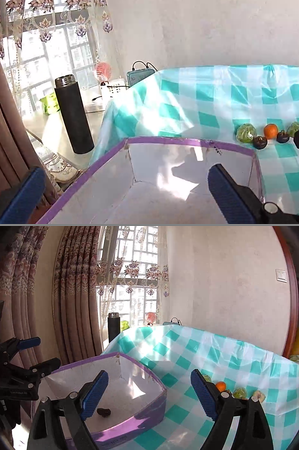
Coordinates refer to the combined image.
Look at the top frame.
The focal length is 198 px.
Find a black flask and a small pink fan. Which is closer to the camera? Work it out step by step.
Black flask: pixel (73, 113), depth ≈ 50.2 cm
Small pink fan: pixel (103, 71), depth ≈ 87.4 cm
Comparison: 50.2 < 87.4
Closer to the camera: black flask
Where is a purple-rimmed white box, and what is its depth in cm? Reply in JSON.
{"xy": [192, 141], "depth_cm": 32.7}
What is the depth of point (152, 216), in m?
0.325
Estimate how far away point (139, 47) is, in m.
1.082
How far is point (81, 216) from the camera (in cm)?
28.6
